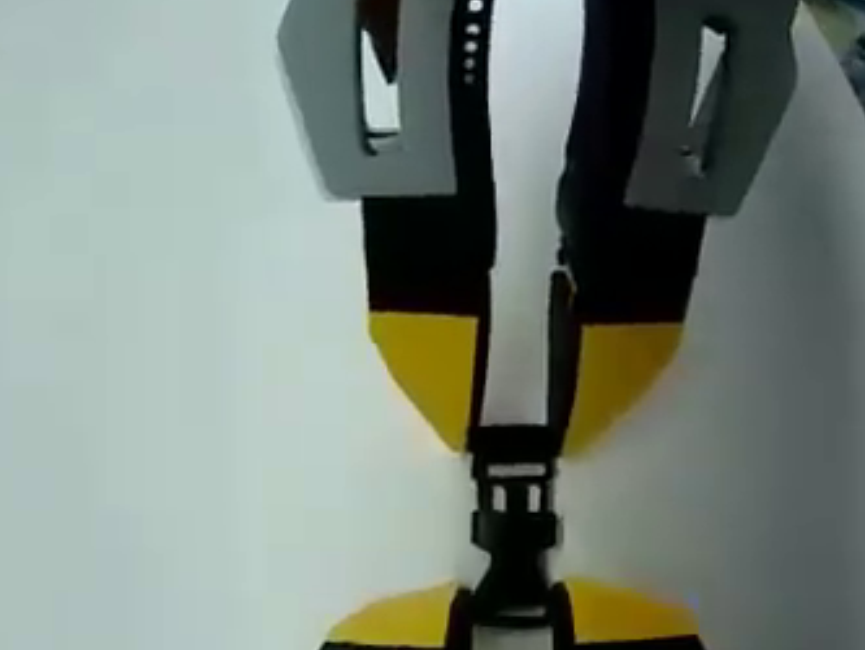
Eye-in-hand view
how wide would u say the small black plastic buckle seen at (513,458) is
19 mm.

